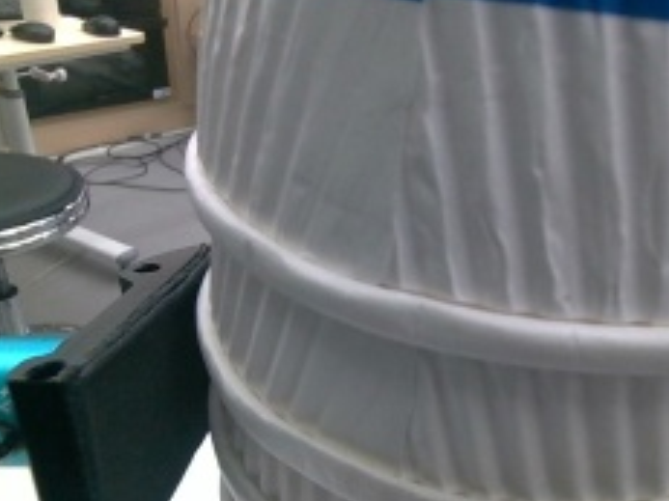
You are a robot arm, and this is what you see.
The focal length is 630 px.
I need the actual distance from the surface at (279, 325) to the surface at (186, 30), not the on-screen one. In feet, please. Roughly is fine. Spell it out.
Ten feet.
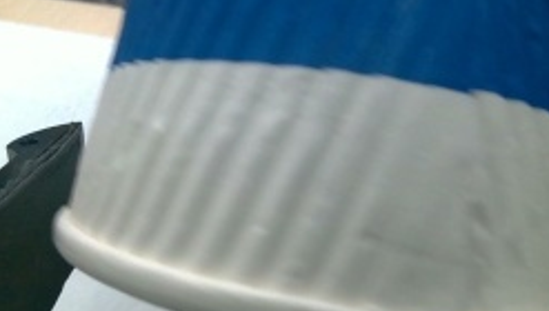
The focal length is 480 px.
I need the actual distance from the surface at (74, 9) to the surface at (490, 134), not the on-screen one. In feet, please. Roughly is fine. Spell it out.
Two feet.
